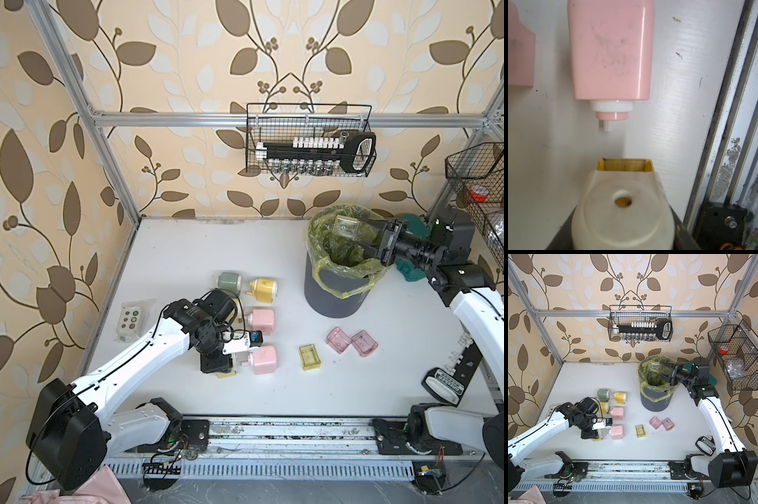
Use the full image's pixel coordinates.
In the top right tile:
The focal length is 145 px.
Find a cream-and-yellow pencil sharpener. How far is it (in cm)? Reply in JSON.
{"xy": [622, 209], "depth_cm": 6.6}
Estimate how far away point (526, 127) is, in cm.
17.1
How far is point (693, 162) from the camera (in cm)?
18.8
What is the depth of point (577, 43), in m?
0.09
